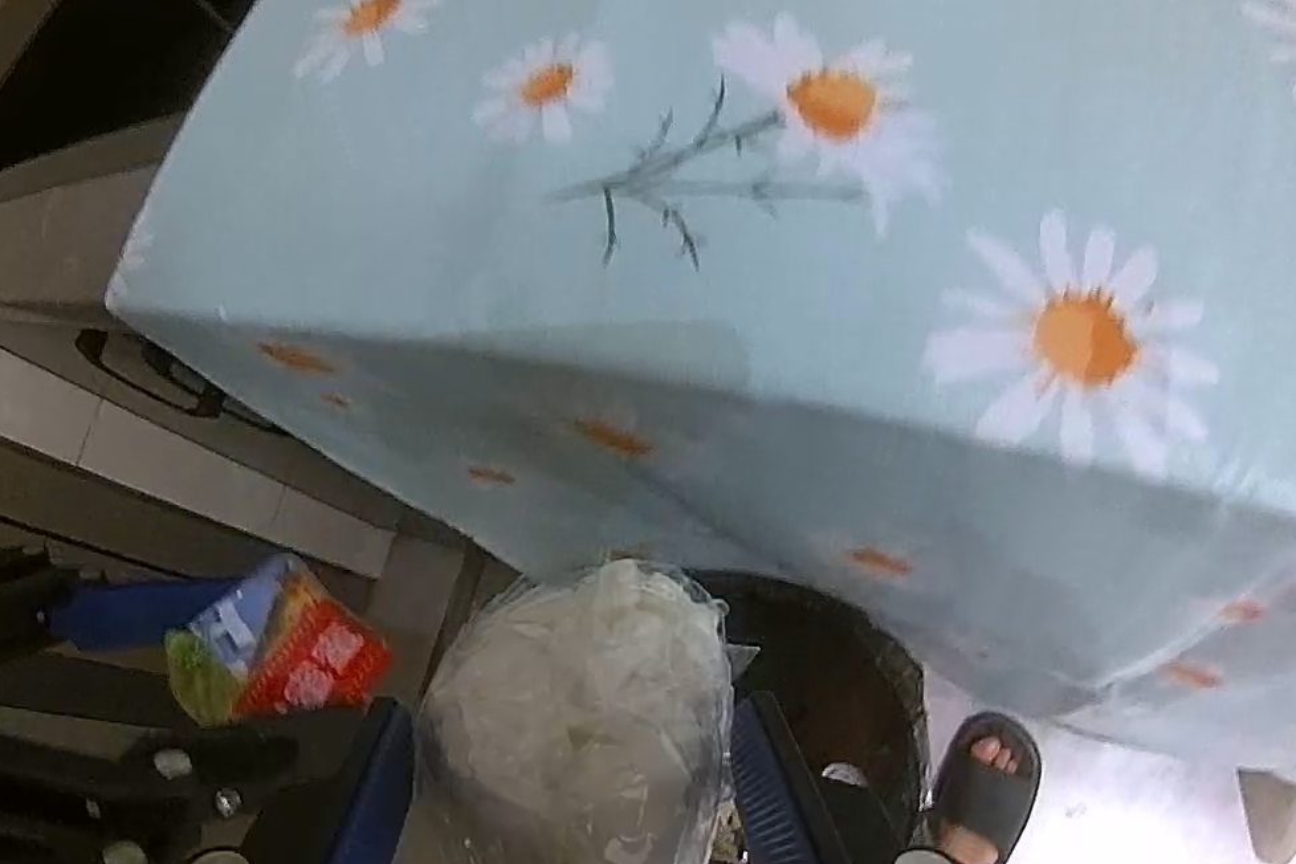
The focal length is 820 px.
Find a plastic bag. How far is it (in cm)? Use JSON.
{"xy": [577, 706], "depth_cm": 10.5}
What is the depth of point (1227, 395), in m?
0.107
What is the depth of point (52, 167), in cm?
33.2
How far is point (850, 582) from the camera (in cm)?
29.6
